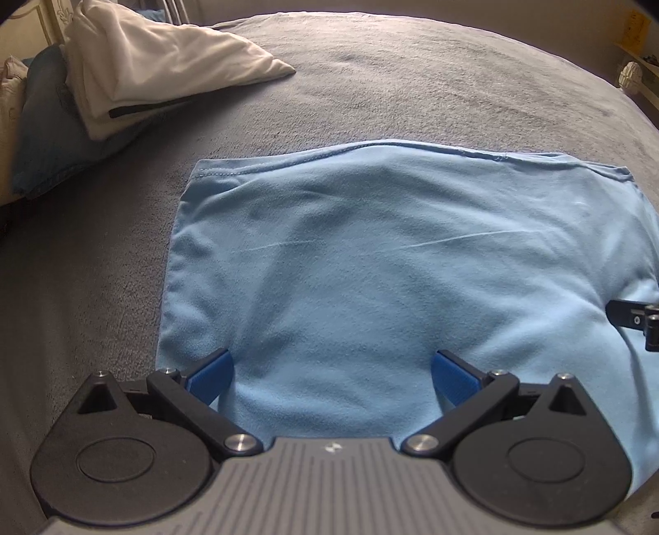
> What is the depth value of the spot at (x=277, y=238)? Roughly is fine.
Approx. 17cm.
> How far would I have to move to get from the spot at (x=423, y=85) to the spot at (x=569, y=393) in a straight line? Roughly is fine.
Approx. 34cm.
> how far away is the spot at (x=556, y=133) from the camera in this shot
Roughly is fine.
Approx. 25cm.
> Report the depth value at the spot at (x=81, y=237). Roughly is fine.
Approx. 19cm.
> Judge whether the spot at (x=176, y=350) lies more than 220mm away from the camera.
No.
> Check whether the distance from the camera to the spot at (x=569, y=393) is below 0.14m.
Yes.
